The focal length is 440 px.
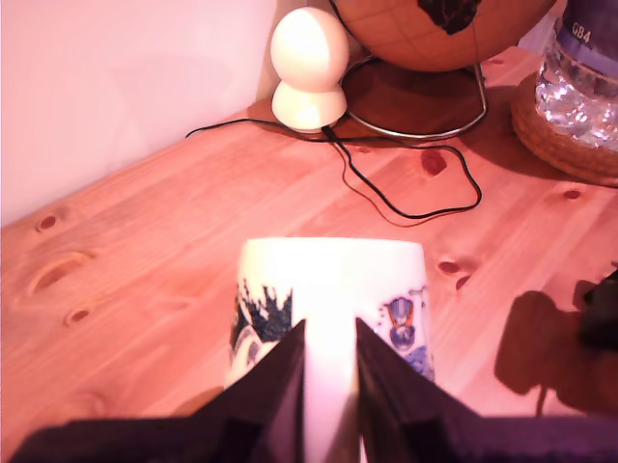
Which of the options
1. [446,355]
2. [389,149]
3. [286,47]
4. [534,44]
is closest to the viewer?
[446,355]

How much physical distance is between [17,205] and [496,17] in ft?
1.448

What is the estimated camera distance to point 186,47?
1.379 ft

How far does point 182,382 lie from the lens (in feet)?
0.964

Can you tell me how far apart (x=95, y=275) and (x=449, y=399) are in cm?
33.5

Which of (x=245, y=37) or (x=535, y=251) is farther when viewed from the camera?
(x=245, y=37)

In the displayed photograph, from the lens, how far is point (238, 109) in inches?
20.07

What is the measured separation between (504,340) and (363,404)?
24.8cm

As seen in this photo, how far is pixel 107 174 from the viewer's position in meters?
0.433

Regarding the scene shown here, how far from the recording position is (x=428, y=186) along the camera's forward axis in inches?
16.93

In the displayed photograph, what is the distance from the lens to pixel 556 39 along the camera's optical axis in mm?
404

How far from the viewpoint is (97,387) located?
290 mm

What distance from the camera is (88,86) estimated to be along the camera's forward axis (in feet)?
1.227

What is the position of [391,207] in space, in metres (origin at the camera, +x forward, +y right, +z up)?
(0.407, 0.067, 0.030)

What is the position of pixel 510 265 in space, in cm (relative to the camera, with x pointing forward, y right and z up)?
(36.7, 15.9, -2.1)

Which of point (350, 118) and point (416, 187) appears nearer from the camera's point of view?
point (416, 187)

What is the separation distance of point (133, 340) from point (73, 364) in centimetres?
4.0
